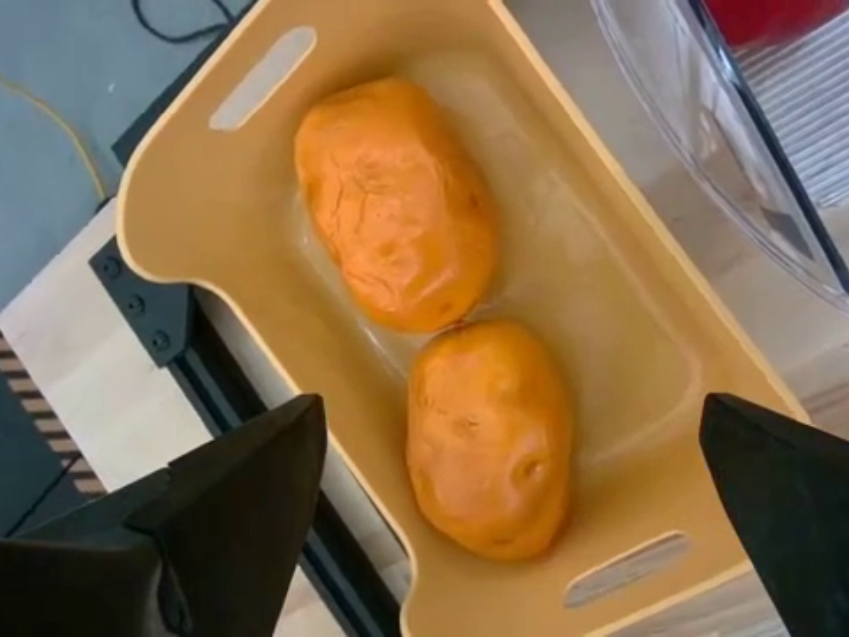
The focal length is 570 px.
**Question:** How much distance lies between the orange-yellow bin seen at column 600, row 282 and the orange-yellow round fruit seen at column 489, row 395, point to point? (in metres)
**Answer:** Roughly 0.067 metres.

